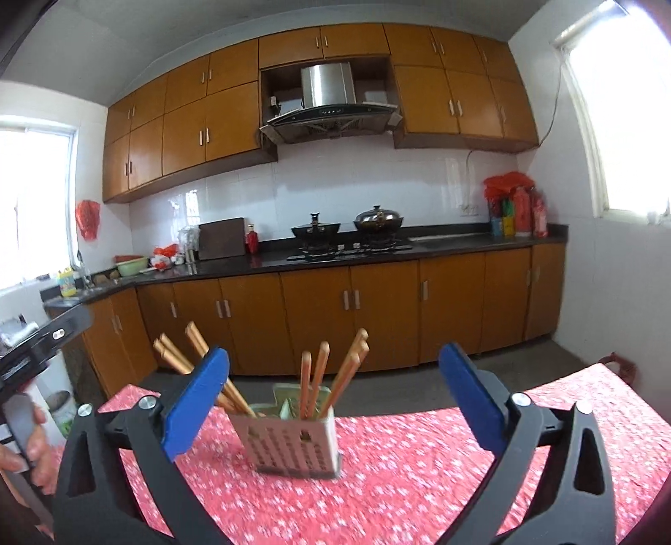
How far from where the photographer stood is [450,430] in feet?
1.159

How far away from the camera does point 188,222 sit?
1958 mm

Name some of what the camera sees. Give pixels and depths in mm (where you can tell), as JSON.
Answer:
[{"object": "red tablecloth", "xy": [420, 462], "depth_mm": 300}, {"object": "chopsticks", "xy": [305, 387]}, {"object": "holder", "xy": [293, 446], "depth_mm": 275}]

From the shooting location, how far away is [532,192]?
1.421 m

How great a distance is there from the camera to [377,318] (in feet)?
4.710

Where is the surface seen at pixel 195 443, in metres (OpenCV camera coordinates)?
(-0.255, 0.312, 0.347)

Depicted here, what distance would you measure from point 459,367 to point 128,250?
9.173ft

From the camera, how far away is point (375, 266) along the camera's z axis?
1371 mm

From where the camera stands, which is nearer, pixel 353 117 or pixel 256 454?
pixel 256 454

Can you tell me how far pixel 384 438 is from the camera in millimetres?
365

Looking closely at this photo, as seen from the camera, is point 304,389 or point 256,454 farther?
point 256,454

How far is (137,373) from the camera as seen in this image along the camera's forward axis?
1356 millimetres

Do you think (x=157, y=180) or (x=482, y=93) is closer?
(x=482, y=93)

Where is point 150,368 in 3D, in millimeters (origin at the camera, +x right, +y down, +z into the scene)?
(-1409, 731, 1524)

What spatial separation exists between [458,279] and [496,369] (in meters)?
0.661

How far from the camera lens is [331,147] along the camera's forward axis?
1.795m

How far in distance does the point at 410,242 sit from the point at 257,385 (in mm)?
1364

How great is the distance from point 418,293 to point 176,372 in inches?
70.86
